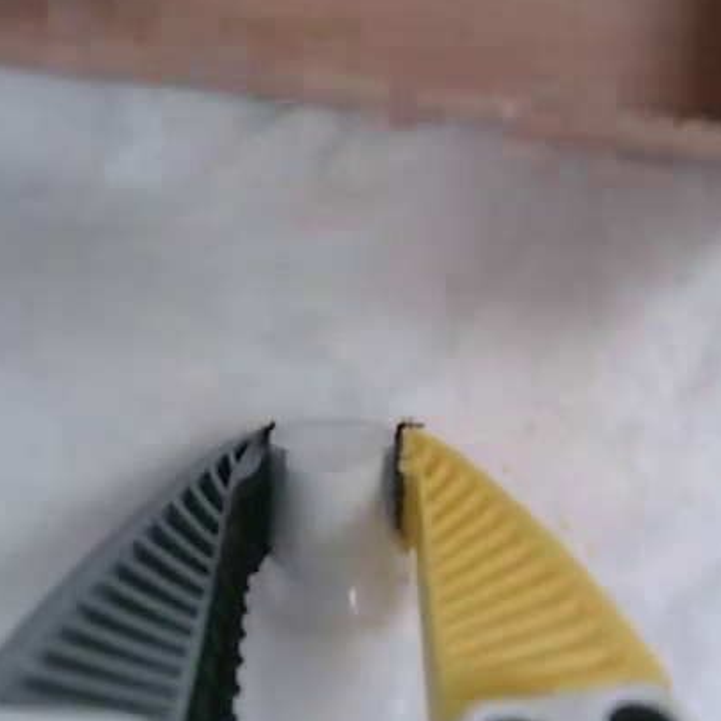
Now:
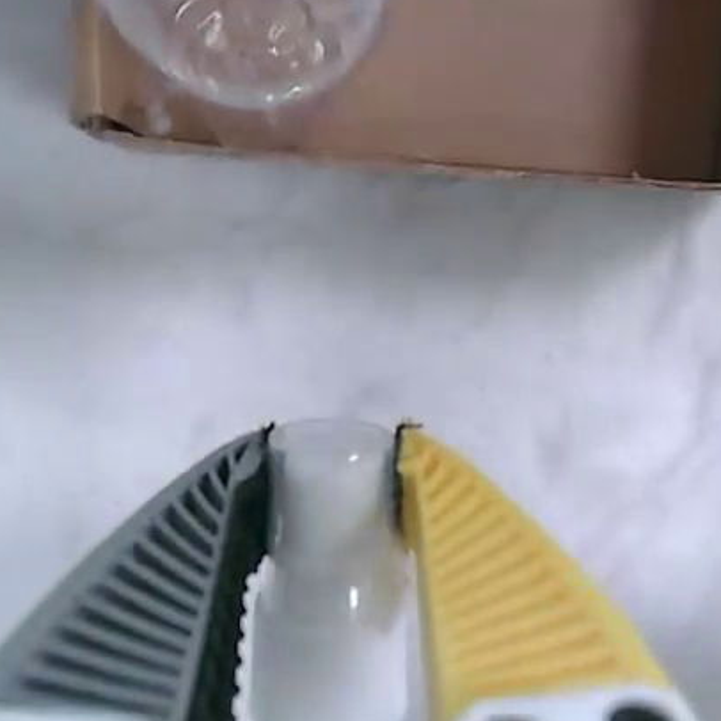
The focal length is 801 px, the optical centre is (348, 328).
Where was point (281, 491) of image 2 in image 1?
moved
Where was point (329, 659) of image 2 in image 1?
moved
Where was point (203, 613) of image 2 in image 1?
on the gripper
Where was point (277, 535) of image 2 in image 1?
moved
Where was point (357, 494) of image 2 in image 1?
moved
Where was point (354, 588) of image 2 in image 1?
moved
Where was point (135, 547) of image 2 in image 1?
on the gripper
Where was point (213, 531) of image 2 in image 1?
on the gripper
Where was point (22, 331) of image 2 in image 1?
out of view
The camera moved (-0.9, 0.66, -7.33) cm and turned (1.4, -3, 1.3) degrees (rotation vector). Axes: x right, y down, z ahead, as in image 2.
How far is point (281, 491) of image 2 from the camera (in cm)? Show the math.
In image 1: it moved, so can't triangulate
Depth ≈ 12.0 cm
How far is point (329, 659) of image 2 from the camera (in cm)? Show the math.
In image 1: it moved, so can't triangulate
Depth ≈ 12.2 cm
